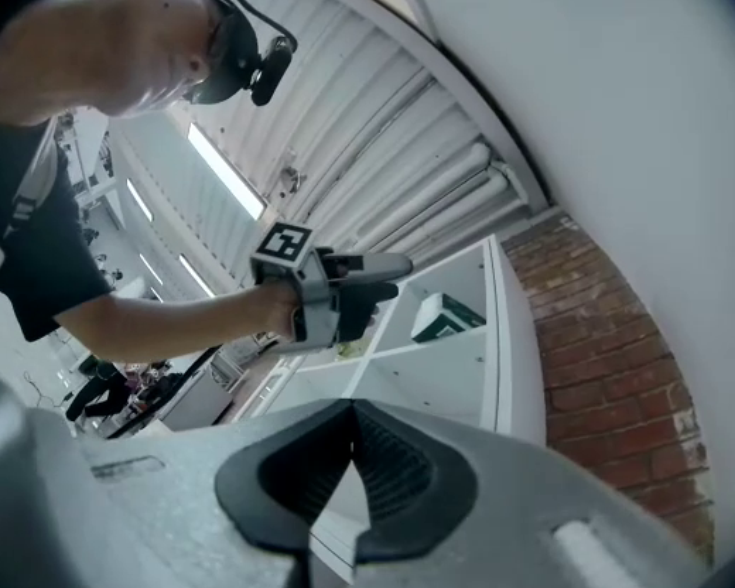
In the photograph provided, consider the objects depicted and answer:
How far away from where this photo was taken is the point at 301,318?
0.227 metres

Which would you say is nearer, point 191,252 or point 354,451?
point 354,451

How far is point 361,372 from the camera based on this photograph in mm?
443

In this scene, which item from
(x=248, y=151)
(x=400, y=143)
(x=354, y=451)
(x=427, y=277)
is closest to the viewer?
(x=354, y=451)

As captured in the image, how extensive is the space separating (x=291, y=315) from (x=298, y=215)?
2.008 meters

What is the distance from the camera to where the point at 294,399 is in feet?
2.279

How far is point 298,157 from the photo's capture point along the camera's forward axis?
155.6 cm

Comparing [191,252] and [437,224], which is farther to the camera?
[191,252]

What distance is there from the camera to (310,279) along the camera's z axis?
0.218 metres

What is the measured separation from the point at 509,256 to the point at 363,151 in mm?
1201

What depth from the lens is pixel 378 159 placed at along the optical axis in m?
1.376

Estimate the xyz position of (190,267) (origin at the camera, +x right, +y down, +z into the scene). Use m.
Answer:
(-3.051, -0.446, 2.981)

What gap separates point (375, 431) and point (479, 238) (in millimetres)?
1297

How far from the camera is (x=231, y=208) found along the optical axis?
227.2cm

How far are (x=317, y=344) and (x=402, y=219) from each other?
111.5cm

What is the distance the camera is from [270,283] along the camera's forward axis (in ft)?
0.760

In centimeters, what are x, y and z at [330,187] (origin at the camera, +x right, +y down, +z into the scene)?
(-31.2, -90.7, 167.0)

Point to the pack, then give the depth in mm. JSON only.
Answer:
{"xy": [443, 315], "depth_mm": 340}
